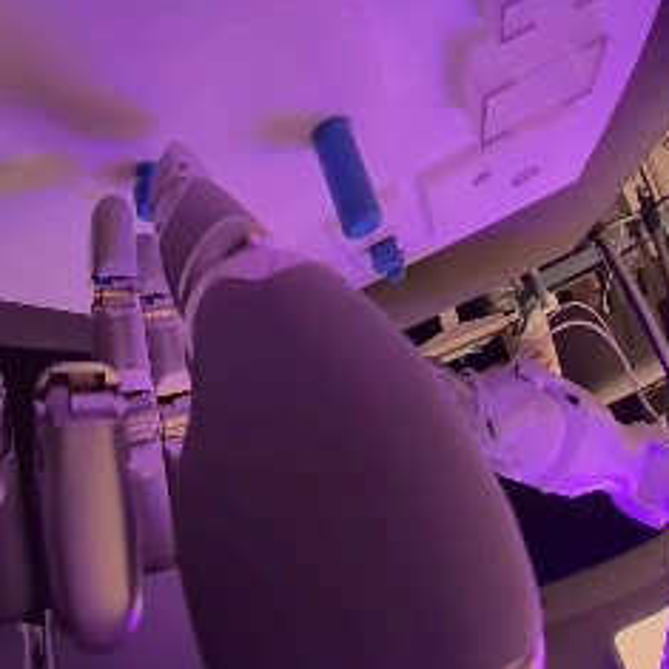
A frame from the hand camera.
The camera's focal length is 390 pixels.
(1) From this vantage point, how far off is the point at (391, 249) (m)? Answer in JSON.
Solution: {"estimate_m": 0.289}
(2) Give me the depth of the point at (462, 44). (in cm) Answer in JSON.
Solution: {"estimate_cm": 14.3}
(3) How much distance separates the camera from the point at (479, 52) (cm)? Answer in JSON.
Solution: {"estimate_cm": 14.4}
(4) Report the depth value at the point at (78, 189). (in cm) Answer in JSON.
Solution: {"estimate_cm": 12.7}
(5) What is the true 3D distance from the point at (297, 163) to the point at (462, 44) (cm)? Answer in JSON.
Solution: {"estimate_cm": 8.7}
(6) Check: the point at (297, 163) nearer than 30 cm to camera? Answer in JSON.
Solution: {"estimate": true}
